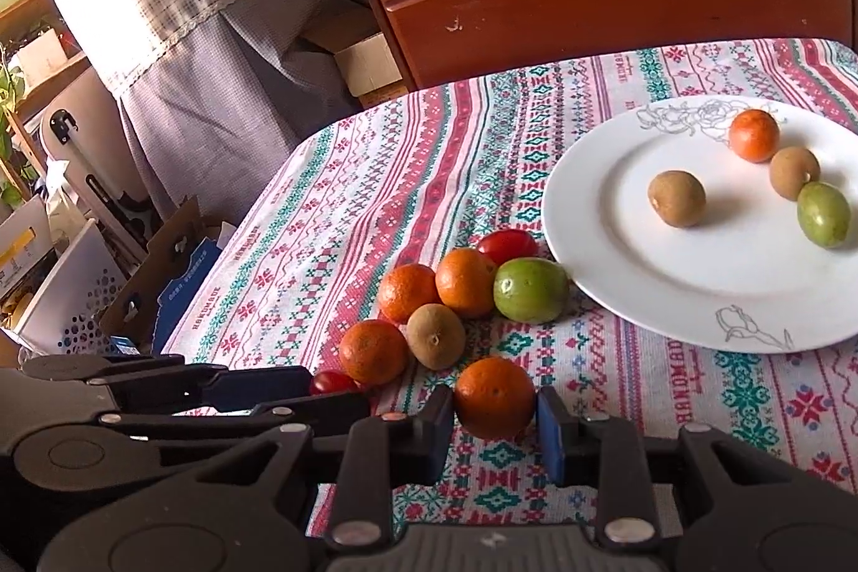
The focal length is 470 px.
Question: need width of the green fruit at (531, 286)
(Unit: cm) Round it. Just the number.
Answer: 3

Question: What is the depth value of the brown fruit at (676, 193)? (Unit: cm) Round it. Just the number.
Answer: 20

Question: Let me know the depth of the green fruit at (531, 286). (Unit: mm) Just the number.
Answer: 193

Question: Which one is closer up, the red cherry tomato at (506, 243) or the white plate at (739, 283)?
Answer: white plate

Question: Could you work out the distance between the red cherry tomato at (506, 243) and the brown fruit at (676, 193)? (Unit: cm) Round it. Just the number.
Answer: 9

